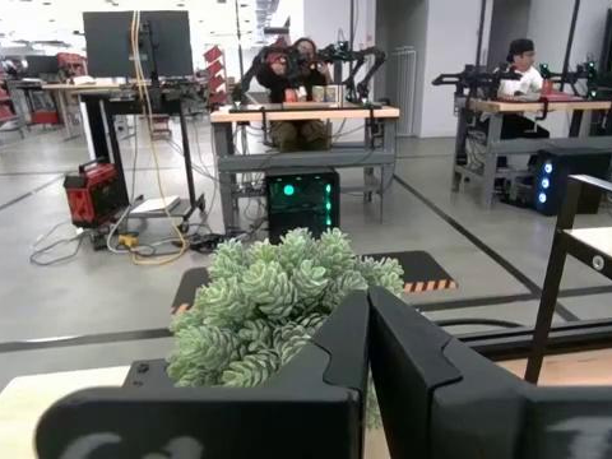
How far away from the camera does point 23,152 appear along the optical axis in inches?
206.99

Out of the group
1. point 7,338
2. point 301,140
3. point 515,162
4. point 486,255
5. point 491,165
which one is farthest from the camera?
point 515,162

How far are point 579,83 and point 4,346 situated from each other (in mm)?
4121

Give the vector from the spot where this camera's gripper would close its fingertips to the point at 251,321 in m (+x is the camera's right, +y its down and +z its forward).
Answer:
(-0.044, 0.029, 0.114)

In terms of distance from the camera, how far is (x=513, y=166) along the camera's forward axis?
3.291 meters

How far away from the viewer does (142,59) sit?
219.7cm

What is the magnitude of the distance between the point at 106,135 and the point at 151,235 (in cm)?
72.3

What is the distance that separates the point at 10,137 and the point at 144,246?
14.361 ft

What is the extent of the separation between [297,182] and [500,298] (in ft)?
4.362

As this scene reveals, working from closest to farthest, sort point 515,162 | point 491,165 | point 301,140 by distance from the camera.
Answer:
point 301,140 → point 491,165 → point 515,162

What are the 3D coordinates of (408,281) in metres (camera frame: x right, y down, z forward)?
(0.552, 0.277, 2.188)

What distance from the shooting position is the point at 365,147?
8.408ft

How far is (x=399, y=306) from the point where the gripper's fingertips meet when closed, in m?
0.020

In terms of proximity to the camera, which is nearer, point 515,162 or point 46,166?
point 515,162

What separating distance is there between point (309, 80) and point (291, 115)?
0.338 metres

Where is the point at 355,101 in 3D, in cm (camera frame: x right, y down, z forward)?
(28.4, -73.2, 235.4)

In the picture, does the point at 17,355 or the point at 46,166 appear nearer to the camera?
the point at 17,355

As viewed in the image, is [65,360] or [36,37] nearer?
[65,360]

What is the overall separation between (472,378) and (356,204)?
3.339 m

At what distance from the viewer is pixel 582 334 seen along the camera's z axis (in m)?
0.381

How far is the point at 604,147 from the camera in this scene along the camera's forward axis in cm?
295.2

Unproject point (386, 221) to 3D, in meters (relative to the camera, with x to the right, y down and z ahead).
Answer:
(0.597, -0.061, 3.006)

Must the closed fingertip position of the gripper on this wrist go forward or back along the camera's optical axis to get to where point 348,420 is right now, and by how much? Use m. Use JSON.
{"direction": "back", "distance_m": 0.073}

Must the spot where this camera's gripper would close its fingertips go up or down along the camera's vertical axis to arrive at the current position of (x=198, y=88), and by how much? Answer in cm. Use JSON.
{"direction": "up", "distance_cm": 82.9}

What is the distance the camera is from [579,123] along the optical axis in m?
3.392

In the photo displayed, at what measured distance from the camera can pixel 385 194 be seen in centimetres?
283.2

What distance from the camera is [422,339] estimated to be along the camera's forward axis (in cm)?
7.2
